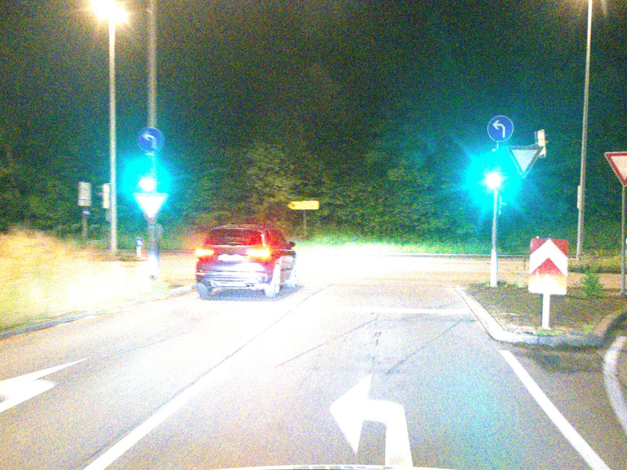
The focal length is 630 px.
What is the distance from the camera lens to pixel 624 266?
2392cm

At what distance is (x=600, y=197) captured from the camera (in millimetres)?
41864

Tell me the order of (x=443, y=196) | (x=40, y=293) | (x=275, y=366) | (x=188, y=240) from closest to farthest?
(x=275, y=366) < (x=40, y=293) < (x=443, y=196) < (x=188, y=240)

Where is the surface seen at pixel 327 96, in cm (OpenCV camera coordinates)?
(95, -920, 4409)

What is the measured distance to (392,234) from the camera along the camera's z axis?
41.3 metres

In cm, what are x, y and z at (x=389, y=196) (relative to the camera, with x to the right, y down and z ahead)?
(497, -241, 4141)

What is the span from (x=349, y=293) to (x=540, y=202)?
3079 cm

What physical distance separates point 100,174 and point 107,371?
3987cm

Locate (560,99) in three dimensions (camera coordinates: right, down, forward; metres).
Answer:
(15.51, -8.11, 39.81)

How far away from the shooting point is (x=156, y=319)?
10424 millimetres

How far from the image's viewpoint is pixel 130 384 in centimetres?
625

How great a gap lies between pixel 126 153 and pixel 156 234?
5.88m

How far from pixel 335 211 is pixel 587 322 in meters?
33.5

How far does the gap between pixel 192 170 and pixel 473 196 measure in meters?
19.3

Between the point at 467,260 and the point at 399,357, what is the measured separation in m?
25.2

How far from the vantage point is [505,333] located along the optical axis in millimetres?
9050

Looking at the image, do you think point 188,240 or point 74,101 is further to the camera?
point 74,101

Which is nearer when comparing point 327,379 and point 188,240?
point 327,379

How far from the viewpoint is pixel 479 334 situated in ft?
31.0

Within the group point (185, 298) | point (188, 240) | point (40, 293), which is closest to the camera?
point (40, 293)

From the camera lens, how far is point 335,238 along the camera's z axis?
134ft

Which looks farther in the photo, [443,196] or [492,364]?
[443,196]

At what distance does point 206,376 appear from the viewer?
6558mm
